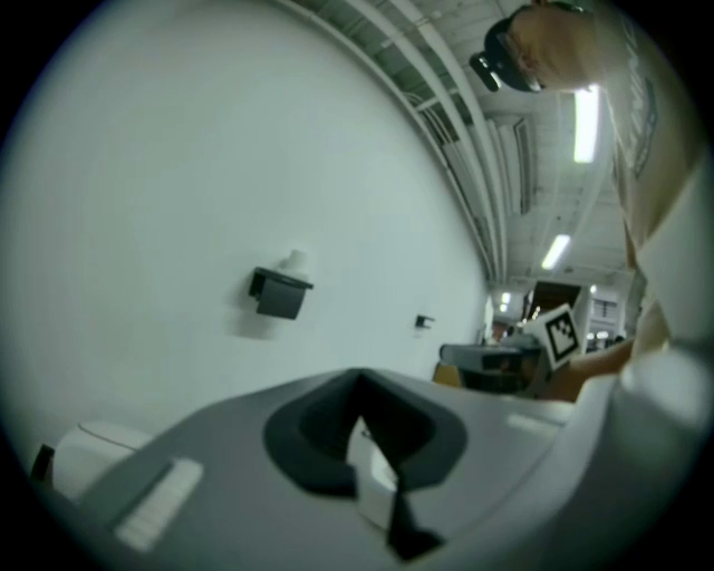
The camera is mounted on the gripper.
Operator: Guess how far point (379,317) is from the lens. (in centimeters) Round it. Leave out the unit.
Robot: 93
Operator: At what distance from the camera does point (241,386) appear (centimeters)? Round it. Leave out the unit.
Robot: 47
Operator: Now find how far point (307,345) is from point (443,180). (in centimeters) Round it. Leave out the unit.
Robot: 183
Operator: how far away is point (221,241) from the camera in this shot
(in centimeters) Round it. Leave out the unit.
Robot: 41
